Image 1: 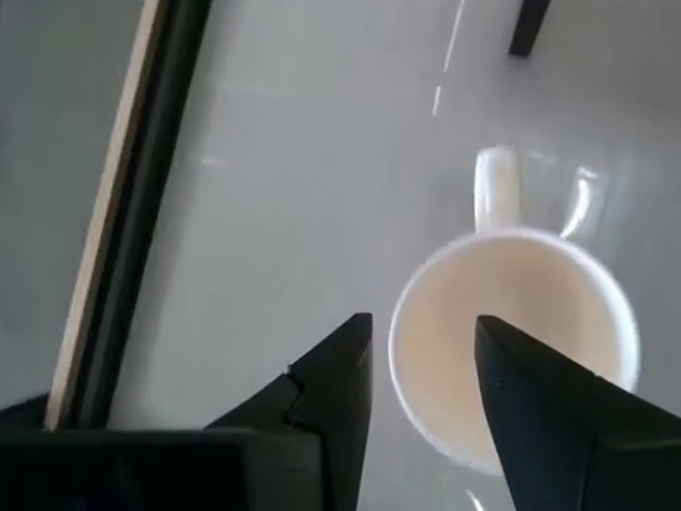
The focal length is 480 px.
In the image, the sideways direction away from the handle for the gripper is left.
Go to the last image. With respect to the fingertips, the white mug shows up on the right side of the frame.
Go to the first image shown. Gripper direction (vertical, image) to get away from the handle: down.
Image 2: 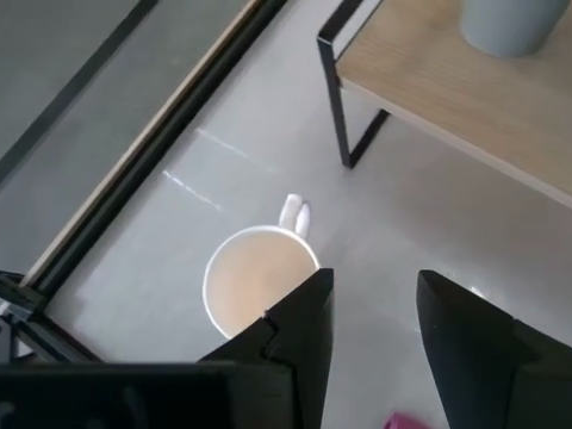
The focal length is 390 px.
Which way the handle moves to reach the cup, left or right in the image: right.
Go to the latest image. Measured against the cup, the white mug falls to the left in the image.
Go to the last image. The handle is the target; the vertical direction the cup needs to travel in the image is down.
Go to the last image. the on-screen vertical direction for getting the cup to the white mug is down
